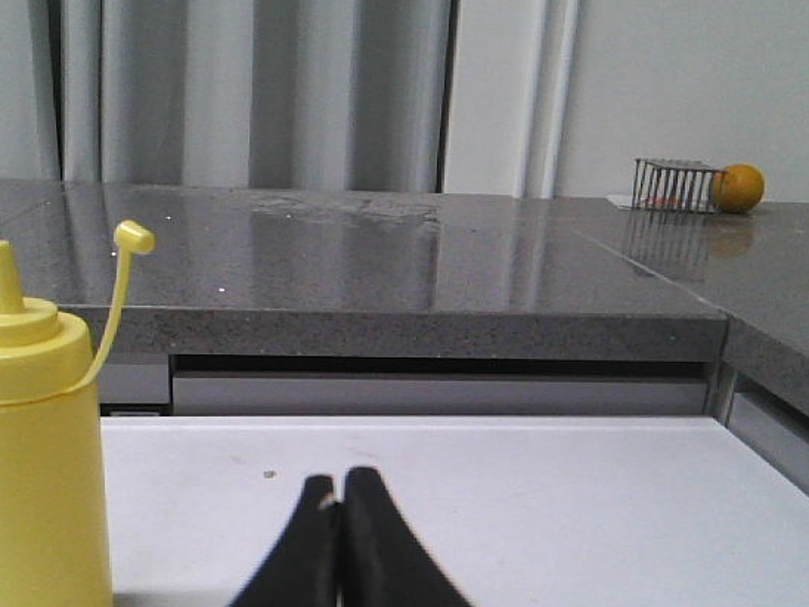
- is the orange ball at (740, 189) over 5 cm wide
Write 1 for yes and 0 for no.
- 1
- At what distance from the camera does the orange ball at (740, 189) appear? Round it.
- 104 cm.
